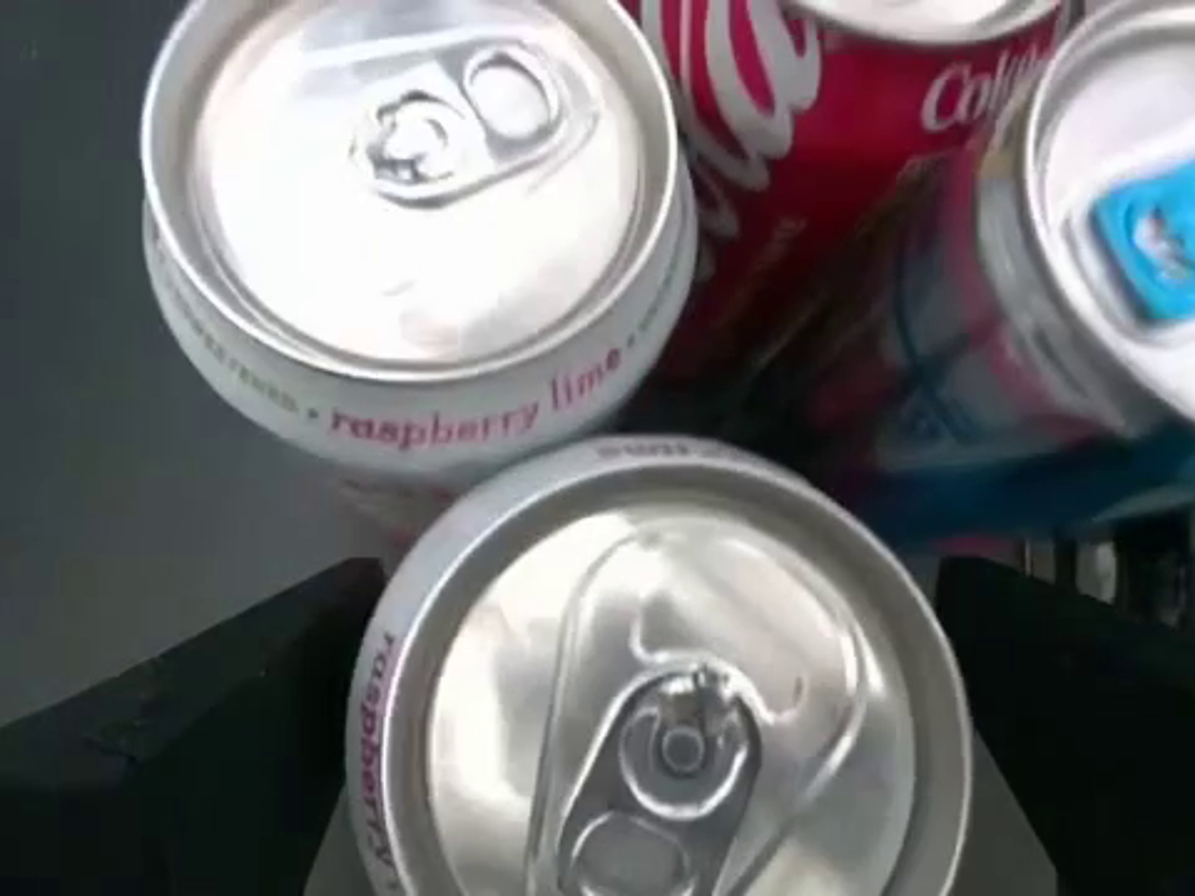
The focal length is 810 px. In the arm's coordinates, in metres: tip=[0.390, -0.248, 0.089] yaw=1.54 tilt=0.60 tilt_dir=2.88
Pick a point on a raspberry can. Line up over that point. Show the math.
Raspberry can: at (658, 673)
Going straight down, the gripper lands at: (658, 598)
Error right in the image: about -0.009 m
Error up in the image: about -0.009 m
Image right, in the arm's axes = (cos(yaw), sin(yaw)) = (cos(1.54), sin(1.54)) = (0.031, 1.000)
Image up, in the arm's axes = (-sin(yaw), cos(yaw)) = (-1.000, 0.031)
Move = error right * image right + error up * image up = -0.009 * (0.031, 1.000) + (-0.009) * (-1.000, 0.031) = (0.009, -0.009) m
Goal = tip + move = (0.390, -0.248) + (0.009, -0.009) = (0.399, -0.257) m
Length of the move = sqrt(0.009^2 + (-0.009)^2) = 0.013 m
Lined up before the move (within 0.02 m)? 0.013 < 0.02, so yes
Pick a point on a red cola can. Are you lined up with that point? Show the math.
Red cola can: at (780, 150)
Going straight down, the gripper lands at: (658, 598)
Error right in the image: about 0.014 m
Error up in the image: about 0.058 m
Image right, in the arm's axes = (cos(yaw), sin(yaw)) = (cos(1.54), sin(1.54)) = (0.031, 1.000)
Image up, in the arm's axes = (-sin(yaw), cos(yaw)) = (-1.000, 0.031)
Move = error right * image right + error up * image up = 0.014 * (0.031, 1.000) + 0.058 * (-1.000, 0.031) = (-0.058, 0.016) m
Goal = tip + move = (0.390, -0.248) + (-0.058, 0.016) = (0.332, -0.232) m
Length of the move = sqrt((-0.058)^2 + 0.016^2) = 0.060 m
Lined up (within 0.02 m)? 0.060 >= 0.02, so no
